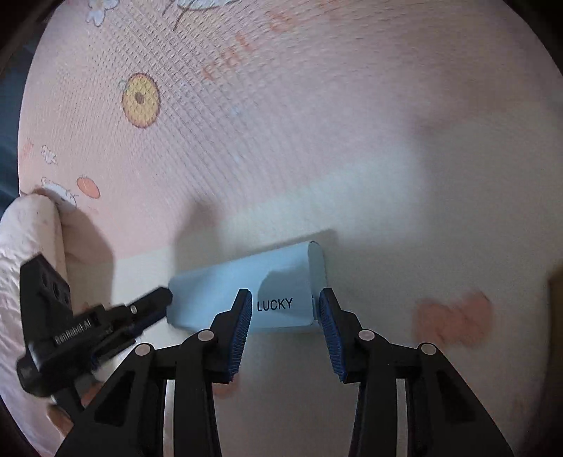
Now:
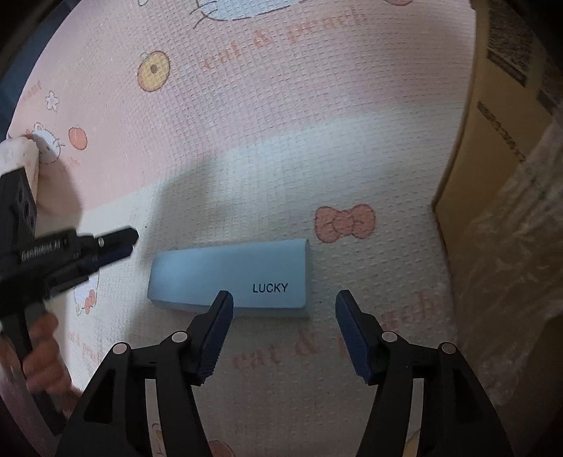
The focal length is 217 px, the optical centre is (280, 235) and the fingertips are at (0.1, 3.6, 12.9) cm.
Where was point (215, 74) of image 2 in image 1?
[224, 86]
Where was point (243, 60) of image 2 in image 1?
[262, 58]
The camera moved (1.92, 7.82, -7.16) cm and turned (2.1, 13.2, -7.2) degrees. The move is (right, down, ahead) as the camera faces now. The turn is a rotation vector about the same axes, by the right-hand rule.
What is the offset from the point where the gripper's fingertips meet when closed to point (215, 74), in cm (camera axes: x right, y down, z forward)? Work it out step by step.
In image 1: (224, 86)
Lens distortion: too large to triangulate
Depth ≈ 21.0 cm
Right of the camera ≈ -8.4 cm
Down from the camera ≈ -20.6 cm
Offset = (right, down, depth) - fingertips = (-8.4, -20.6, 21.0) - (0.1, 3.6, 12.9) = (-8.5, -24.2, 8.1) cm
If I closed now, would that point be between the fingertips? no
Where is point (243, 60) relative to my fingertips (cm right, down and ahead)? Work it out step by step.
In image 1: (262, 58)
Lens distortion: too large to triangulate
Depth ≈ 19.8 cm
Right of the camera ≈ -4.6 cm
Down from the camera ≈ -21.4 cm
Offset = (right, down, depth) - fingertips = (-4.6, -21.4, 19.8) - (0.1, 3.6, 12.9) = (-4.7, -25.0, 6.9) cm
If I closed now, would that point be between the fingertips? no
